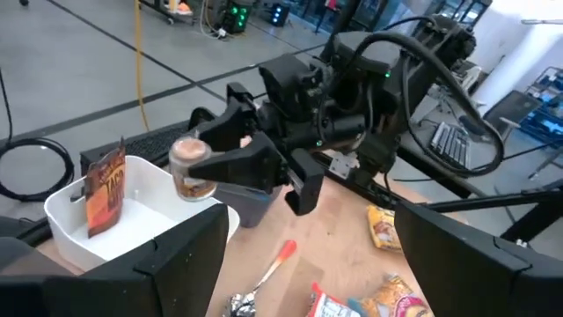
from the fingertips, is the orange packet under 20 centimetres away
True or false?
False

